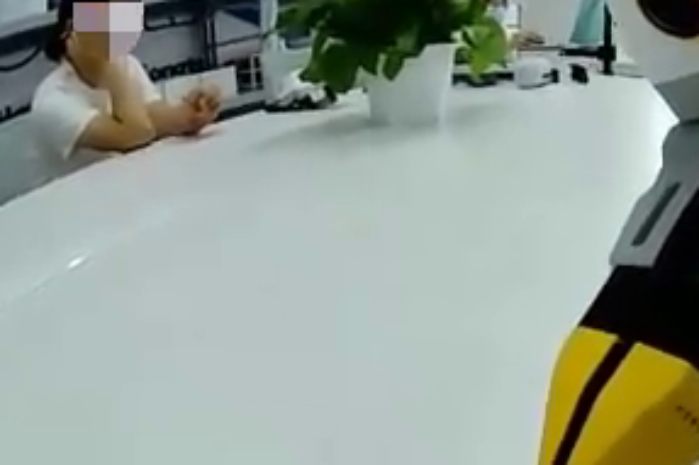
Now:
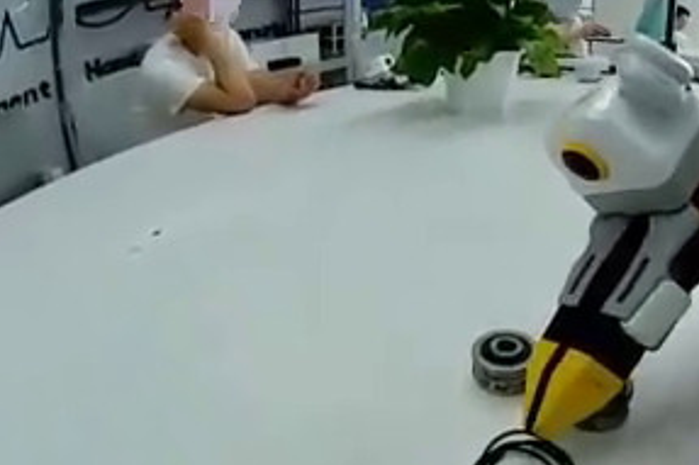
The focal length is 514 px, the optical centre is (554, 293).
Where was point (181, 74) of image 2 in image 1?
[72, 107]
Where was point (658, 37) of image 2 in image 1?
[596, 42]
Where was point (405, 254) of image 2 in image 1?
[309, 314]
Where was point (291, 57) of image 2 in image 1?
[207, 93]
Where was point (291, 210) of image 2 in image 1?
[159, 258]
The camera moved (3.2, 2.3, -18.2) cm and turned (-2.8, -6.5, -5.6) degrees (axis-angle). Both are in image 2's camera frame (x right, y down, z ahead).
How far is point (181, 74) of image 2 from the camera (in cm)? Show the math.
In image 1: (72, 107)
Lens distortion: too large to triangulate
Depth by eye ~ 95.0 cm
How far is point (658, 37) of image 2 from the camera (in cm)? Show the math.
In image 1: (596, 42)
Lens distortion: too large to triangulate
Depth by eye ~ 201.9 cm
